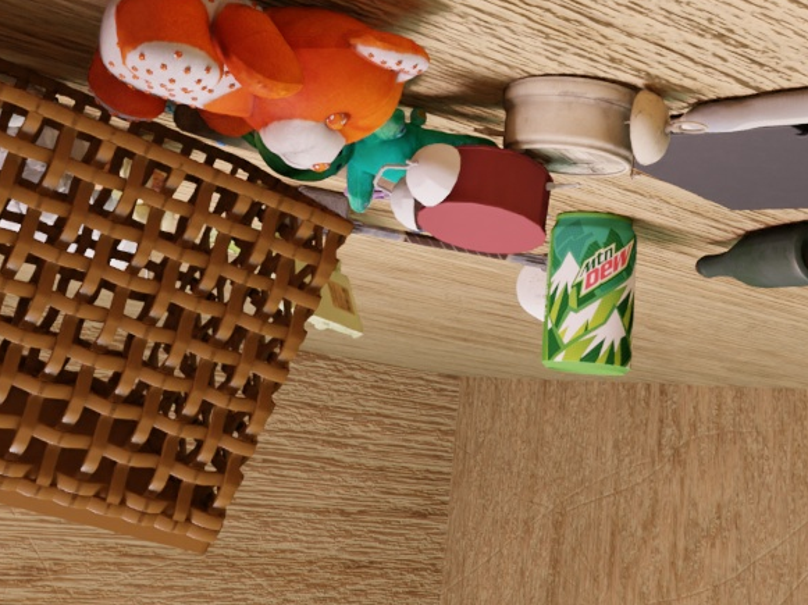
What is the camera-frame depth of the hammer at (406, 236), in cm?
131.0
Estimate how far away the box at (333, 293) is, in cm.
125.7
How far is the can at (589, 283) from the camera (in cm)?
120.2
